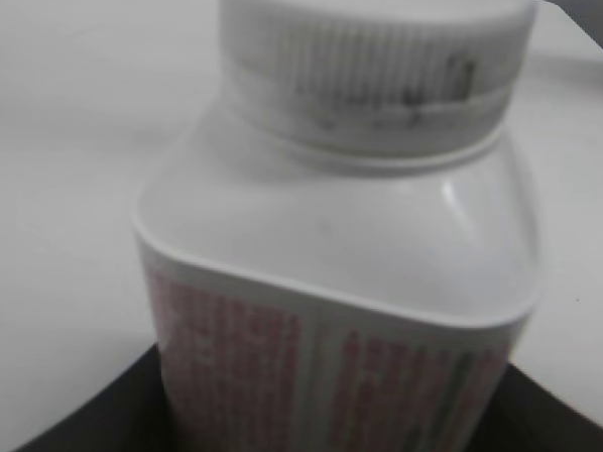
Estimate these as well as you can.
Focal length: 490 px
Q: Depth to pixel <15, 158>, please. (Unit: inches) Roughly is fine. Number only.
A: 8
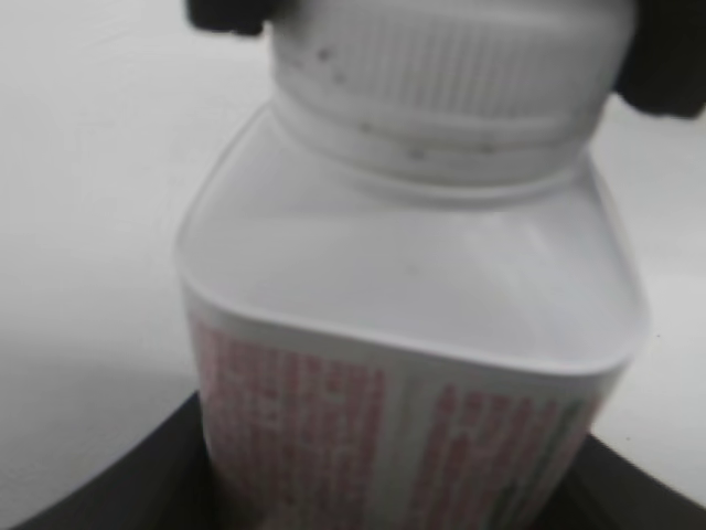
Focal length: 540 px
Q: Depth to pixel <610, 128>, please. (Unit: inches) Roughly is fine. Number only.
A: 11
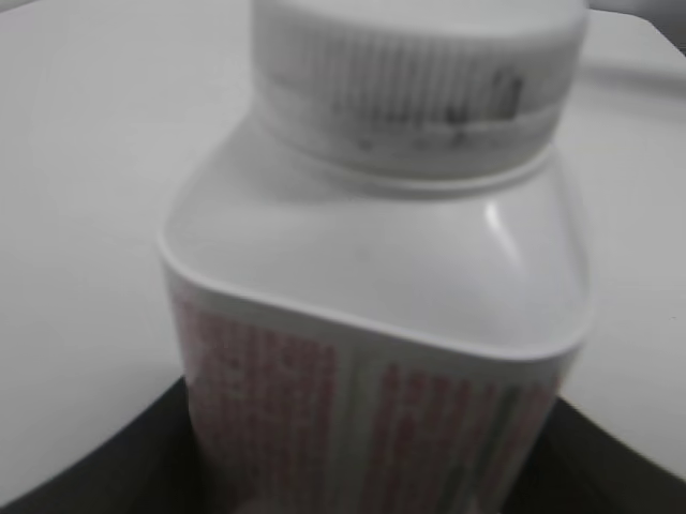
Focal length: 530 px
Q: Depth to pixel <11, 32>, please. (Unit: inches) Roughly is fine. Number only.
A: 14
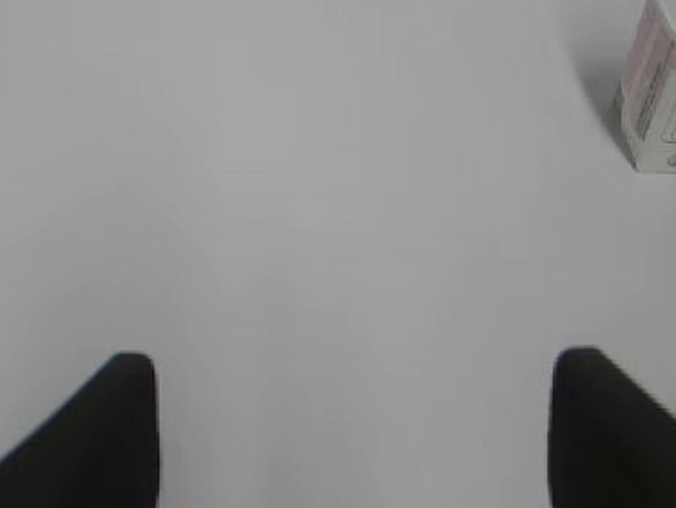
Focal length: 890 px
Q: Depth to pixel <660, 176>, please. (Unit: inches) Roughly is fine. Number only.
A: 17
